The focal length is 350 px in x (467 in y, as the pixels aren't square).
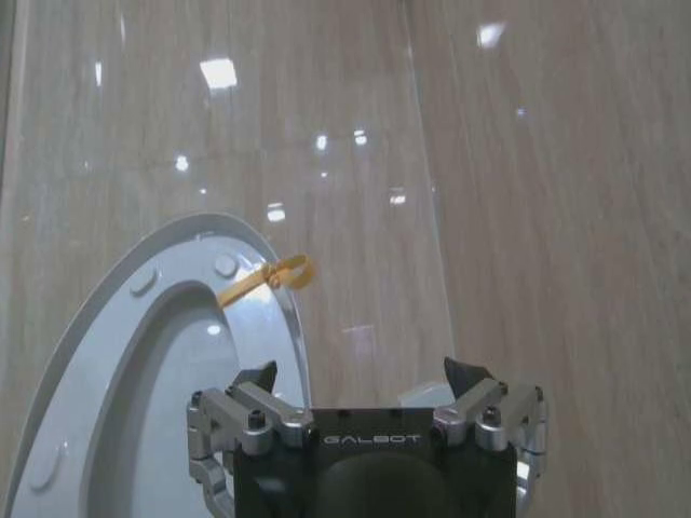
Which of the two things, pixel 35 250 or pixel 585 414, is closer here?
pixel 585 414

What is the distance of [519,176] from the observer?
418mm

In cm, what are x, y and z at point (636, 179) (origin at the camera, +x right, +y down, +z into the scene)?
(21.1, -4.7, 25.4)

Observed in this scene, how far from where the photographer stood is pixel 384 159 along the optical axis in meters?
0.84

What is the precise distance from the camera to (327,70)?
88.2 centimetres

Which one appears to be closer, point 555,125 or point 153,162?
point 555,125

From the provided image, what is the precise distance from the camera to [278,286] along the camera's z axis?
497mm

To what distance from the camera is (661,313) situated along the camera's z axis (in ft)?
0.79

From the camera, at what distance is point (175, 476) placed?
0.49m

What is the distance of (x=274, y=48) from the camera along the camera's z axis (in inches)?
35.33

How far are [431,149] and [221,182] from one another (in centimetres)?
49.2

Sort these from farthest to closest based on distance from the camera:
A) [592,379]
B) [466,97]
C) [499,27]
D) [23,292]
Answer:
[23,292]
[466,97]
[499,27]
[592,379]

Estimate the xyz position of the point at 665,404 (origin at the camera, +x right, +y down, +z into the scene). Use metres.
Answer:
(0.219, 0.072, 0.240)

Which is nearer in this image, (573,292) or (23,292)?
(573,292)

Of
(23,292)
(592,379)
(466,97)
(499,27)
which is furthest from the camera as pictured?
(23,292)

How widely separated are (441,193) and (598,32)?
458 millimetres

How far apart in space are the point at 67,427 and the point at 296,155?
58.0 centimetres

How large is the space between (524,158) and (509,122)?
2.00 inches

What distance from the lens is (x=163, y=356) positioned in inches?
20.86

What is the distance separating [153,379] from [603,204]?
58.1 cm

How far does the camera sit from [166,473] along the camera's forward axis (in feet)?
1.61

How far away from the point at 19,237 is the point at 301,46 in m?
0.75

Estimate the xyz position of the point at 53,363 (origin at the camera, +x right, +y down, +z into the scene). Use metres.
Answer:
(-0.421, 0.106, 0.497)
